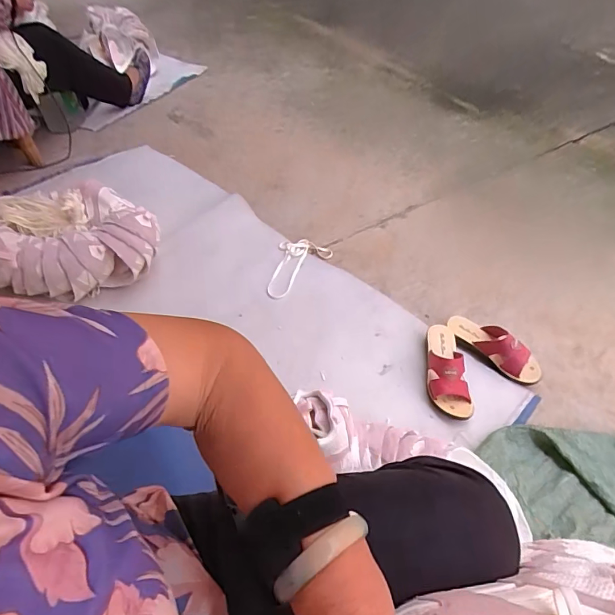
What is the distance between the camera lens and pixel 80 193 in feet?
3.56

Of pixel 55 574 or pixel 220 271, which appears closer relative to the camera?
pixel 55 574

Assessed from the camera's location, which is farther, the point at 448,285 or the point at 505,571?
the point at 448,285

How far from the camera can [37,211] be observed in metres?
1.08

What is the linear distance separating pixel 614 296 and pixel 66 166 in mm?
1741

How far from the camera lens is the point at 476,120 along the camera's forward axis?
1763mm

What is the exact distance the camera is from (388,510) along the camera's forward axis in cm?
34.6

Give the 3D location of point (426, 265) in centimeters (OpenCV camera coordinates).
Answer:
(33.3, -11.7, 119.4)

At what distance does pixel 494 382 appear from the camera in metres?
0.95

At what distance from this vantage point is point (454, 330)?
1025 mm

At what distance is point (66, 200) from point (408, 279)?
2.940 ft

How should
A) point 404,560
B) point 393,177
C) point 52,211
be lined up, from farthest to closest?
point 393,177 → point 52,211 → point 404,560

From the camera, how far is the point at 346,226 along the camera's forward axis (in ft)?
4.32

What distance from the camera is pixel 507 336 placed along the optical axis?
0.95 metres

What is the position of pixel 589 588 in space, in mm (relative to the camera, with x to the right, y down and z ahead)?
(209, 208, 315)

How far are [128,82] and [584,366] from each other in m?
1.84

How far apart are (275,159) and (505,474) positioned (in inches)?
49.20

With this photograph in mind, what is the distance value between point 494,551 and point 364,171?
1.34m

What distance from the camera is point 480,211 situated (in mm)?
1412

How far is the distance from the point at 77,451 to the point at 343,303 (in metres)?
0.94

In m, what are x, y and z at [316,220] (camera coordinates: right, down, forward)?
(0.030, -0.279, 1.359)

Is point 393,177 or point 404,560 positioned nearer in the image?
point 404,560

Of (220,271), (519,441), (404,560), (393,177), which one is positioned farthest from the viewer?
(393,177)
